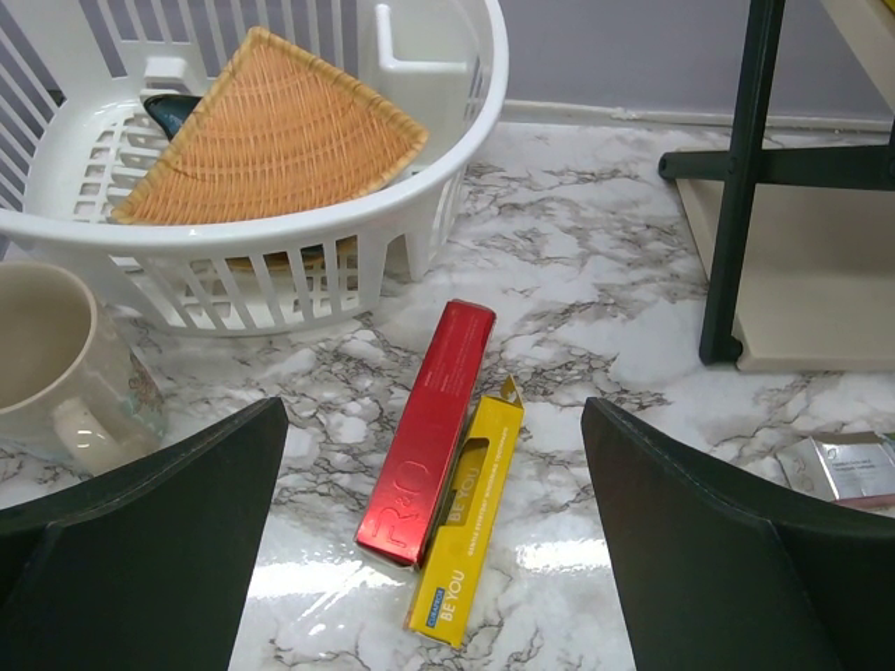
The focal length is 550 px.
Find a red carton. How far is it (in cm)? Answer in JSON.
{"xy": [402, 510], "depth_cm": 34.1}
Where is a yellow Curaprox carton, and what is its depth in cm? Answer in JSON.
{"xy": [445, 587], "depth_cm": 33.0}
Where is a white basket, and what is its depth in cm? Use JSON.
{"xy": [76, 154], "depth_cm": 49.6}
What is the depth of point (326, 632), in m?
0.346
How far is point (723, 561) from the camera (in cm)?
7.3
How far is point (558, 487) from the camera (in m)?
0.404
